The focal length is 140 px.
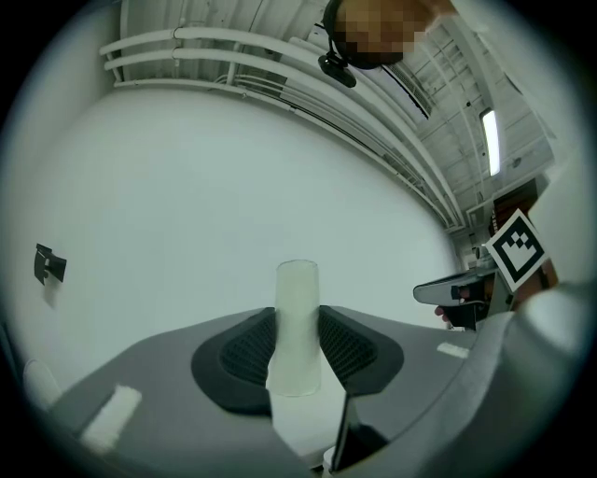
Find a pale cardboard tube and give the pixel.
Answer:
(297,307)

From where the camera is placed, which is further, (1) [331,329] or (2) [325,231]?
(2) [325,231]

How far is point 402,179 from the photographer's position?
1.380 m

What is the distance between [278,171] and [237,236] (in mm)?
417

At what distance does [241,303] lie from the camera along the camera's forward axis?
1.446 ft

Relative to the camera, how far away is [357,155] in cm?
120.1

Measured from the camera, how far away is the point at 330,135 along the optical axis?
111.7 centimetres

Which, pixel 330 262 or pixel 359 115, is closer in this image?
pixel 330 262

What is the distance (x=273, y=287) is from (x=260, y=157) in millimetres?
653

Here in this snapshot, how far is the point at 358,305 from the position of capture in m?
0.648

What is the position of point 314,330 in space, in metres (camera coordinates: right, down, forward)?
(0.014, 0.078, 0.105)

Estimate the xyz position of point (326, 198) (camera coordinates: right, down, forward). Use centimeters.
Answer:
(16.4, -22.2, 78.7)

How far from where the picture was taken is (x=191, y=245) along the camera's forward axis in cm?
42.8

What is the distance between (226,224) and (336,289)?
0.555 meters

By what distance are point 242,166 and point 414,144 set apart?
1613mm

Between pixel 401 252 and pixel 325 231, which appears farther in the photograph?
pixel 401 252

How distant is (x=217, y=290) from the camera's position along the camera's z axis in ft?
1.384

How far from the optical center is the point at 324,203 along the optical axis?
762 mm
